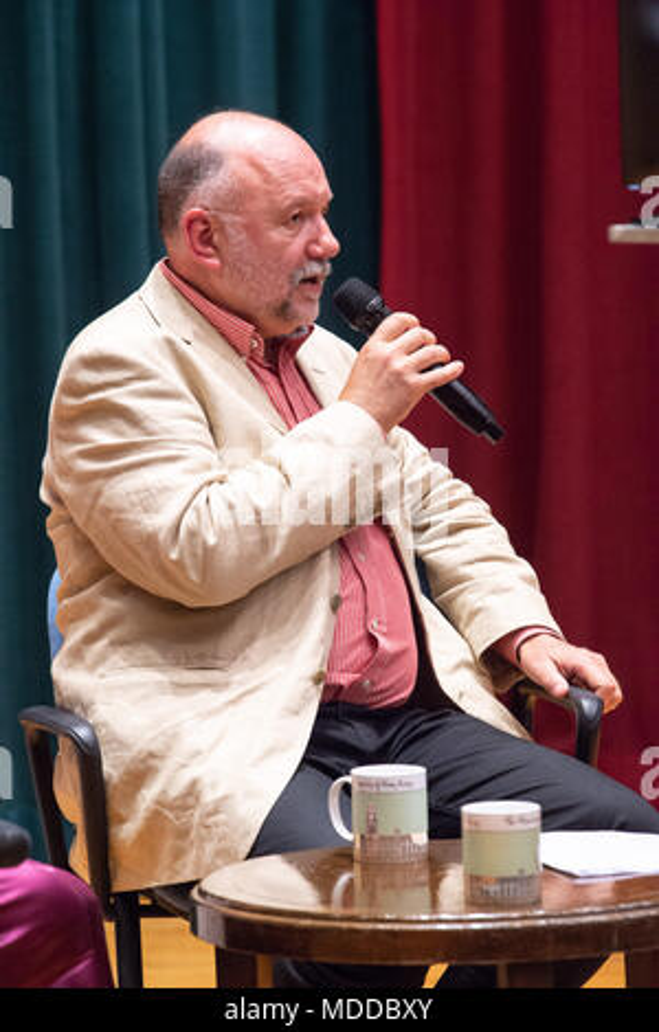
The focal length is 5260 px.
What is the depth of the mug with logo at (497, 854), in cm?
576.3
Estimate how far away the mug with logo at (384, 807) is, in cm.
592.7
